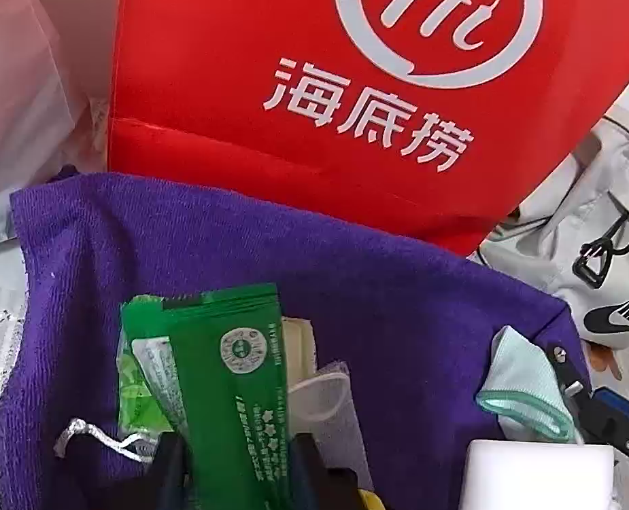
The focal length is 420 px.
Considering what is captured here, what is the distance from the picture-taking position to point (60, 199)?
14.2 centimetres

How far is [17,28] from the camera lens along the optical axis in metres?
0.11

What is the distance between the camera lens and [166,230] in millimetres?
175

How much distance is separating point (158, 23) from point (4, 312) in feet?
0.45

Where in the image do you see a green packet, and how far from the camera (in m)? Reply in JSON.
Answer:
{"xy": [250, 479], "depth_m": 0.106}

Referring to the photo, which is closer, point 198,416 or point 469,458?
point 198,416

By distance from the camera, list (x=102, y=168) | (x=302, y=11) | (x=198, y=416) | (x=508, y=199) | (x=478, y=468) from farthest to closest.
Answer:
1. (x=508, y=199)
2. (x=102, y=168)
3. (x=478, y=468)
4. (x=302, y=11)
5. (x=198, y=416)

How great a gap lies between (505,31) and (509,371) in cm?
17.9

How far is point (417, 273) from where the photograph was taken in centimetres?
23.3

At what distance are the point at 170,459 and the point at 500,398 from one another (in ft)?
0.63

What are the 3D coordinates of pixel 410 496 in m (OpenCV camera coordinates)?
(0.051, 0.111, 0.173)

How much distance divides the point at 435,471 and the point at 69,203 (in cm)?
21.2

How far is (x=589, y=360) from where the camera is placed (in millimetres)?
341

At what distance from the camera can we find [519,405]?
20.5cm

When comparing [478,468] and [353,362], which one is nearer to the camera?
[478,468]

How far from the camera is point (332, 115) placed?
0.18 m

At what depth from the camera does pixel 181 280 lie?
0.18 m

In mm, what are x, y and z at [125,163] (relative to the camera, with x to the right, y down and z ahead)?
(-90, -49, 189)

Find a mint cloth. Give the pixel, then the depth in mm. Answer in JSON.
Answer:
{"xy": [525, 388], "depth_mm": 205}

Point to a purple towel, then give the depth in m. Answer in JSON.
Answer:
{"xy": [379, 303], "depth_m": 0.232}

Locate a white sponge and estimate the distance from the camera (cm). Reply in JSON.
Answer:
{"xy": [534, 493], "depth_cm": 15.2}
